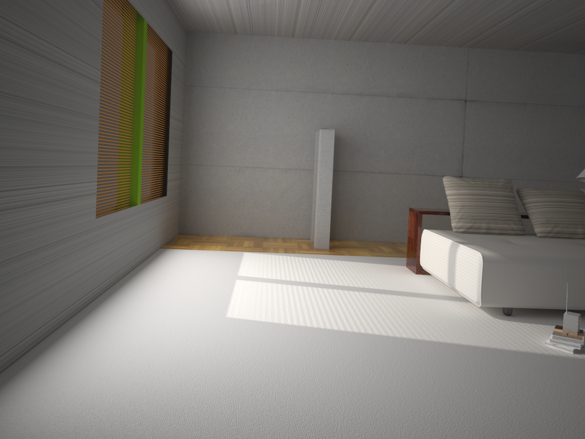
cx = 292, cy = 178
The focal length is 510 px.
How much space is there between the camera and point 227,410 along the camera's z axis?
2.37 m

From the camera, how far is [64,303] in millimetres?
3457

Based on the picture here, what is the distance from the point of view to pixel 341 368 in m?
2.93

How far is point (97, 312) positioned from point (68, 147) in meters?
1.25

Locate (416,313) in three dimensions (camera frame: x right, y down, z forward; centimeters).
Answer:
(101, 110, 412)

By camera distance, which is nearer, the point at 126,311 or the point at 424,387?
the point at 424,387

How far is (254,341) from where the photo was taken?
330 centimetres

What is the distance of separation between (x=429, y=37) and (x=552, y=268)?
14.6 ft

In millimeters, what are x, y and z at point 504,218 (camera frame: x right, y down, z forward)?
(2252, 421, 5372)

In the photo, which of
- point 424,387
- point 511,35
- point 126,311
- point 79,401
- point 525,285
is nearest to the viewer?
point 79,401

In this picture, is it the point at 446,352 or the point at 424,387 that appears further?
the point at 446,352

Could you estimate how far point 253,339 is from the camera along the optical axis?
3.34 m

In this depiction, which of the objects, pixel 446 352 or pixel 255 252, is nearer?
pixel 446 352

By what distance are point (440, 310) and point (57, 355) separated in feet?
9.60

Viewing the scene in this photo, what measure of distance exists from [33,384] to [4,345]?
30cm

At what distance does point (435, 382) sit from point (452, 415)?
36 cm

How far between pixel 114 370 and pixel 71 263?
3.58ft

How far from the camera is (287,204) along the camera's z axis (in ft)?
26.2

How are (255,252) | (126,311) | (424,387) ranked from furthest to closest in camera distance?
(255,252)
(126,311)
(424,387)

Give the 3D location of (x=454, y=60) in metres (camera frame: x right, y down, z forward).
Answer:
(2.57, -1.89, 8.02)

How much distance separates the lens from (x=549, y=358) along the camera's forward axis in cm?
324

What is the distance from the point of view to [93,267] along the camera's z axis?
4026 millimetres

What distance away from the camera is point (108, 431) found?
84.5 inches
